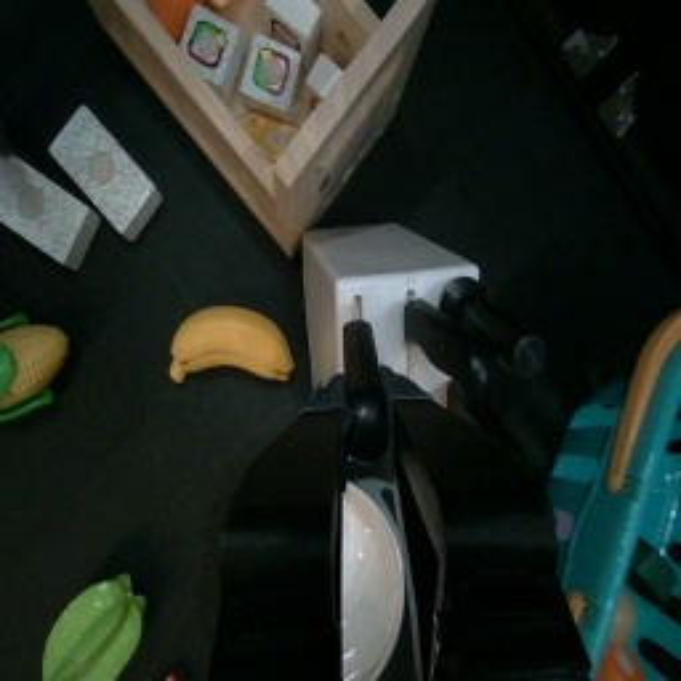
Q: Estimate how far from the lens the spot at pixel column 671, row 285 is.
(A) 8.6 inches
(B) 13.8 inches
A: B
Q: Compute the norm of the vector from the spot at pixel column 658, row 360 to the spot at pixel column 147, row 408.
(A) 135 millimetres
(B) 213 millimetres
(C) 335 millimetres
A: C
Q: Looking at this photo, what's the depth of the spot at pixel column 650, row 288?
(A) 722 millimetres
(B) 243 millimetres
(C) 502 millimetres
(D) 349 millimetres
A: D
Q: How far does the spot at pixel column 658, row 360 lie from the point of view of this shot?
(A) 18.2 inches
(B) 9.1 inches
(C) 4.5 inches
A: B
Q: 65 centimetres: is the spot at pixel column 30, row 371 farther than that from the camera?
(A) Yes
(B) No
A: B
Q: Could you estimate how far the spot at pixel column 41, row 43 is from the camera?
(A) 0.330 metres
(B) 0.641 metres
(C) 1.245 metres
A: A
